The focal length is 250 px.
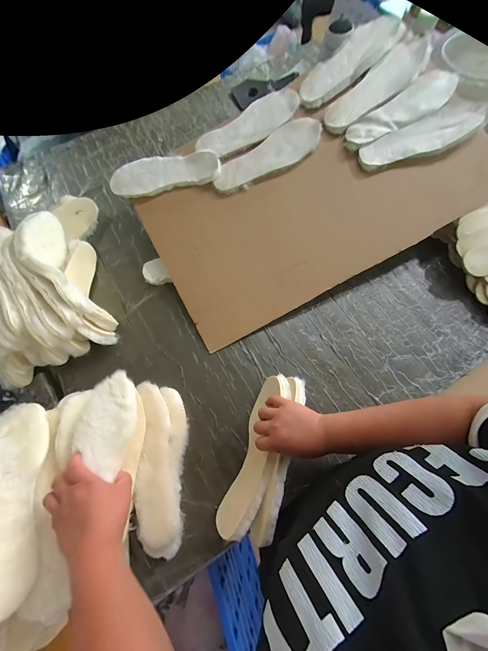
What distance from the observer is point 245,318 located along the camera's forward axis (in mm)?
593

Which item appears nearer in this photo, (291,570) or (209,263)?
(291,570)

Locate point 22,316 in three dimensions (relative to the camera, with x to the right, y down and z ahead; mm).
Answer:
(-385, -15, 432)

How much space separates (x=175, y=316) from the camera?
1.964 ft

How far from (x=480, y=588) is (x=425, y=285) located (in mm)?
591

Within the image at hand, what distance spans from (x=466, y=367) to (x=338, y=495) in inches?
18.20

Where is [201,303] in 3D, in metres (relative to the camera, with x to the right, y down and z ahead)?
(-0.101, -0.053, 0.591)

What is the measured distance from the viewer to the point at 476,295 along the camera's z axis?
1.850 feet

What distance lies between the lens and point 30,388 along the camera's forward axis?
55.1 centimetres

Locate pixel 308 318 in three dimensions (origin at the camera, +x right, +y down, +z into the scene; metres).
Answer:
(0.151, -0.017, 0.586)

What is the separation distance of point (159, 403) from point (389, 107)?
806 mm

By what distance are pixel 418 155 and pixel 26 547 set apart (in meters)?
0.978

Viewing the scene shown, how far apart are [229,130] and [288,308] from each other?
0.447 m

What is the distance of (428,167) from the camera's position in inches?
21.10

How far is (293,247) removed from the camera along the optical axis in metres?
0.567

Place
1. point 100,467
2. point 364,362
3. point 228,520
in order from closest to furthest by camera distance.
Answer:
point 100,467
point 228,520
point 364,362

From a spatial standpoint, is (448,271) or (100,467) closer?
(100,467)

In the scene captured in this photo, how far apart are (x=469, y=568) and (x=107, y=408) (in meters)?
0.463

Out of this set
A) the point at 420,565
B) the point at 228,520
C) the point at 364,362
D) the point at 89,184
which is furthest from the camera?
the point at 89,184

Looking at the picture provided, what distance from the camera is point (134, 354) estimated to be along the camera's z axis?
57.1 cm

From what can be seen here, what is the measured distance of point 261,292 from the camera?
0.589 meters

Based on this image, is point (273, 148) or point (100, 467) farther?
point (273, 148)

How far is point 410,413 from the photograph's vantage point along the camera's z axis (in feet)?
1.094
